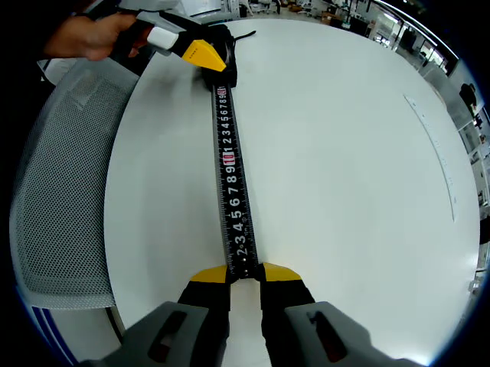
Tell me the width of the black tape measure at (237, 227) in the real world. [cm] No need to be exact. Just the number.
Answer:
2
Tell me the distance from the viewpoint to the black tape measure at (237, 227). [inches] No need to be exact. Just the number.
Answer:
5
